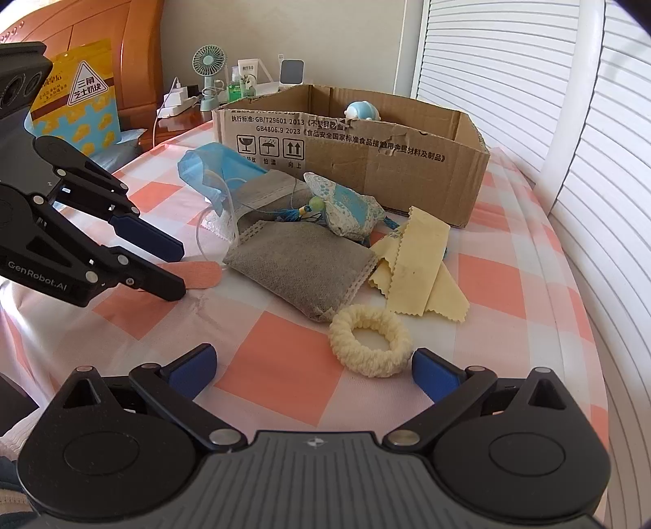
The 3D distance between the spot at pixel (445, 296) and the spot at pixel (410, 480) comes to sixteen centimetres.
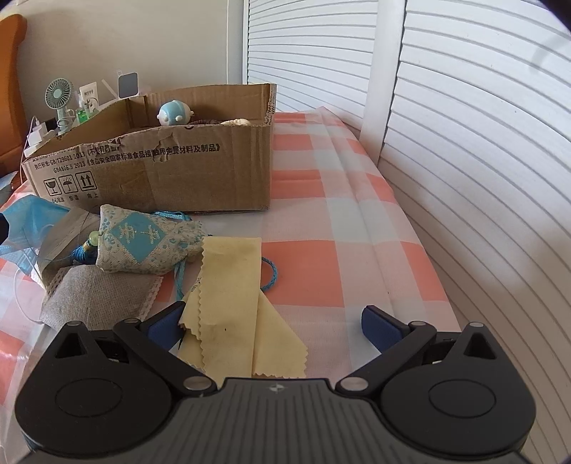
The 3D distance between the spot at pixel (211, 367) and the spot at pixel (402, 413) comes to eight centimetres.
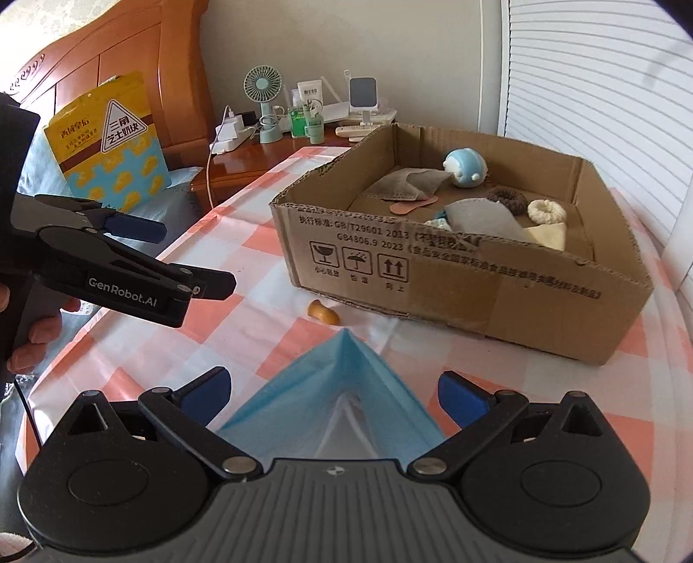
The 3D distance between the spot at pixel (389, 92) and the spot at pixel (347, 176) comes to seventy-five centimetres.
